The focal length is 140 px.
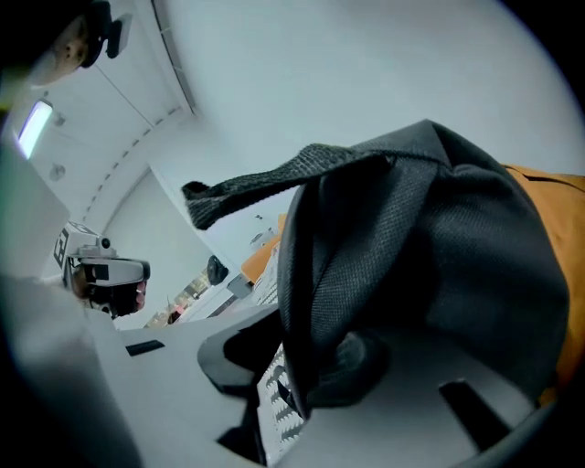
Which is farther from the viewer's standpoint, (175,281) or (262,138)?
(175,281)

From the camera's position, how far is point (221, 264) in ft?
6.850

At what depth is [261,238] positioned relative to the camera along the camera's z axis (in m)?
1.957

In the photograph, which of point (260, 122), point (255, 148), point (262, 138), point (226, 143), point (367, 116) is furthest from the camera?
point (226, 143)

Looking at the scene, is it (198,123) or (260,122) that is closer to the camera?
(260,122)

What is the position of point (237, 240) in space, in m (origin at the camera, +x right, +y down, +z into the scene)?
(-0.882, 0.105, 2.084)

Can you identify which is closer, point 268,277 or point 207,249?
point 268,277

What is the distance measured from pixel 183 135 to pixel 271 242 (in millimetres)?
2363

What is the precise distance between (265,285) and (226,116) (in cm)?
147.4

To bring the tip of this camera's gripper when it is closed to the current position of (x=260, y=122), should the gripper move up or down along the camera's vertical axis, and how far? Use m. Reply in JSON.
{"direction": "up", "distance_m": 0.711}

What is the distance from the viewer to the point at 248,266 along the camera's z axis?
4.043 feet

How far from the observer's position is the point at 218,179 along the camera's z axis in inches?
74.50

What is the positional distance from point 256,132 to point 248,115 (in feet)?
0.415

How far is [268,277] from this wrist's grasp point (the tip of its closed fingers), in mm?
997

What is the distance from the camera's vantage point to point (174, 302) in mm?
2071

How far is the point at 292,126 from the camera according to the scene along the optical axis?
0.529 metres

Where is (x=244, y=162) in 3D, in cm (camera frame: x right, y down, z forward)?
(-56.1, -82.6, 143.9)

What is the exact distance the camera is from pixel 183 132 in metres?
1.624

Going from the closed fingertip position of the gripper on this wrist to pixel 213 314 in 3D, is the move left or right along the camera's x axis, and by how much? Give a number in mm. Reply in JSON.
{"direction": "left", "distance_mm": 1389}

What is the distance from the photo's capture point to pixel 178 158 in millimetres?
1678

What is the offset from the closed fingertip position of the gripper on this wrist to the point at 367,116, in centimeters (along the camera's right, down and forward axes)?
(21.8, -38.7, 18.8)

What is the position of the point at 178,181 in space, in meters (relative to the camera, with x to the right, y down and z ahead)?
(-1.804, -0.830, 1.736)

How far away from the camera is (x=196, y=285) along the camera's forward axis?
2157 millimetres

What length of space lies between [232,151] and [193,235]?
1.551 meters

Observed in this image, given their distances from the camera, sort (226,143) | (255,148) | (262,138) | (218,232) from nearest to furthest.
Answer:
(262,138), (255,148), (226,143), (218,232)

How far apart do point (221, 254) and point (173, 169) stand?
160.8cm

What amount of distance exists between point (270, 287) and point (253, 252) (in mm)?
1319
